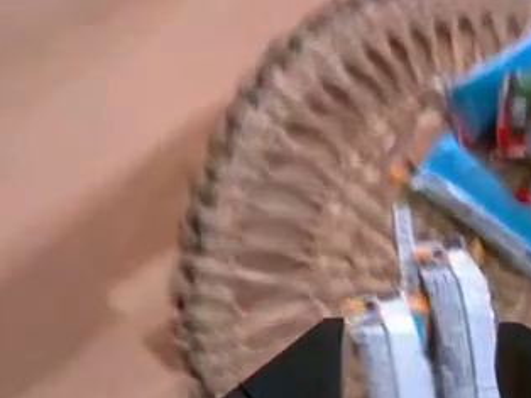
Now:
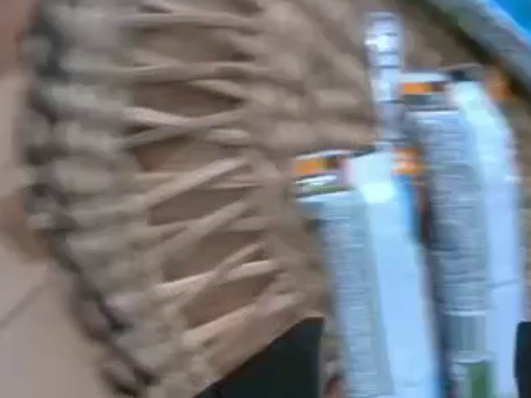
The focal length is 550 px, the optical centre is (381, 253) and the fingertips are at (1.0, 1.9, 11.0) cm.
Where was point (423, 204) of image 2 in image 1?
[430, 332]
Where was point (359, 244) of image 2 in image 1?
[386, 359]
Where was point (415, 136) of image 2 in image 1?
[423, 286]
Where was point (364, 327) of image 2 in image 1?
out of view
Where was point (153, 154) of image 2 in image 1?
[251, 302]
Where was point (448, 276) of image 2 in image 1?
[449, 383]
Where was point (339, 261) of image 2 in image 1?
[372, 372]
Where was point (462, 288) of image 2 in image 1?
[459, 392]
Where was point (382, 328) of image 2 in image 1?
out of view
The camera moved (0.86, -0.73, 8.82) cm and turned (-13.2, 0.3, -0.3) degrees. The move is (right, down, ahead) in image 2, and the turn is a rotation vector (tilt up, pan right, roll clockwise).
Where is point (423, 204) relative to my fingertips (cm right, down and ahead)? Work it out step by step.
In image 1: (430, 332)
Lens distortion: small
With the camera's turn undone = (430, 332) rotated by (13.2, -0.3, 0.3) degrees = (427, 205)
Disparity in x = 427 − 423 = 4 px, too small to triangulate
Depth by eye ≈ 19.5 cm
Right of the camera = (x − centre x) × depth ÷ focal length = (423 − 381) × 19.5 ÷ 550 = 1.5 cm
Down from the camera = (y − centre y) × depth ÷ focal length = (204 − 253) × 19.5 ÷ 550 = -1.7 cm
From the fingertips = (right, down, depth) − fingertips = (1.5, -1.7, 19.5) − (1.0, 1.9, 11.0) = (0.5, -3.6, 8.5) cm
Between the fingers? no
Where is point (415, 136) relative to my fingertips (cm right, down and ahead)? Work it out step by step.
In image 1: (423, 286)
Lens distortion: small
With the camera's turn undone = (423, 286) rotated by (13.2, -0.3, 0.3) degrees = (421, 159)
Disparity in y = 159 − 136 = 23 px
Pixels from centre = 159 − 253 = -94 px
Depth = (focal length × move down − pixels from centre × move ahead) ÷ disparity = (550 × (-0.73) − (-94) × 8.82) ÷ 23 = (-401.5 − (-829.08)) ÷ 23 = 427.58 ÷ 23 = 18.6 cm
Right of the camera = (x − centre x) × depth ÷ focal length = (415 − 381) × 18.6 ÷ 550 = 1.1 cm
Down from the camera = (y − centre y) × depth ÷ focal length = (136 − 253) × 18.6 ÷ 550 = -4.0 cm
From the fingertips = (right, down, depth) − fingertips = (1.1, -4.0, 18.6) − (1.0, 1.9, 11.0) = (0.1, -5.9, 7.6) cm
Between the fingers? no
